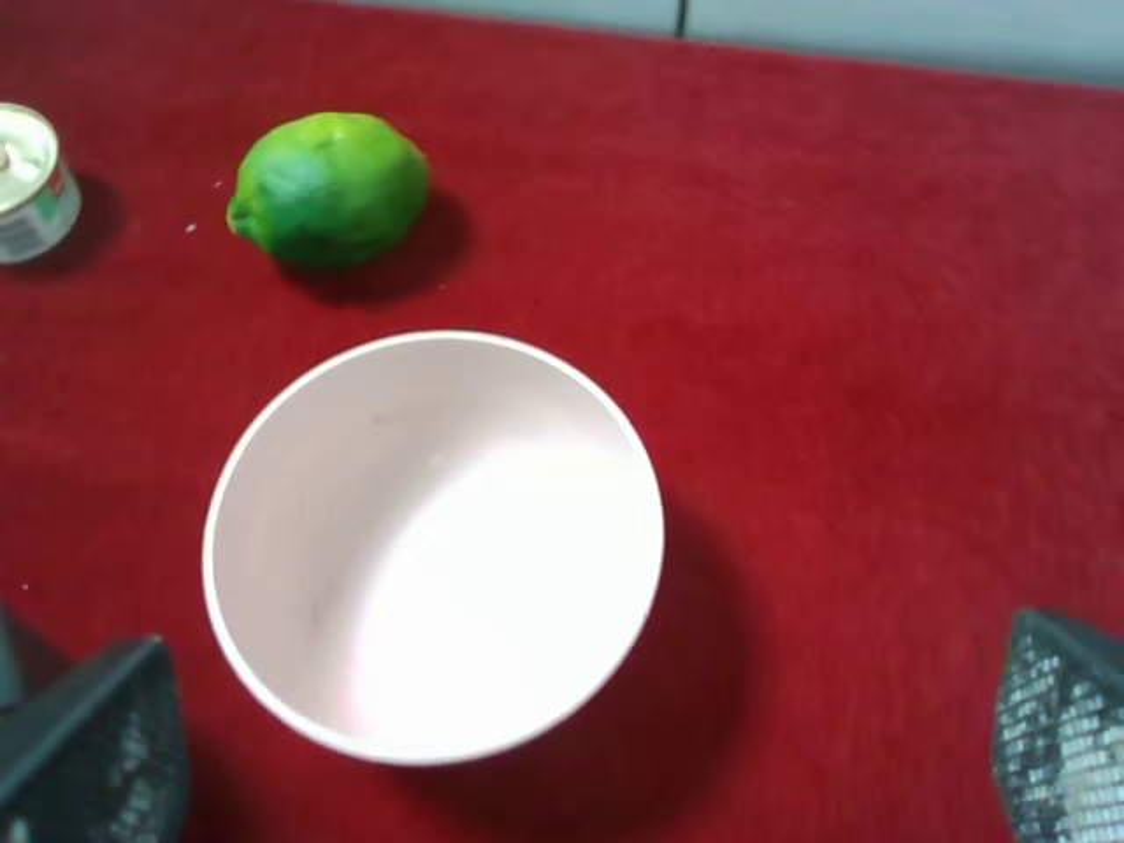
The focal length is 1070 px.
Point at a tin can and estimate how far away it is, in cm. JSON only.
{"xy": [32, 160], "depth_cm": 45.7}
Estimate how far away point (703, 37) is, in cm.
55.7
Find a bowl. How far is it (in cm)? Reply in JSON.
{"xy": [280, 457], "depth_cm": 37.9}
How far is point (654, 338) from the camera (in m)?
0.461
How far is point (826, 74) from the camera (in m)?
0.533
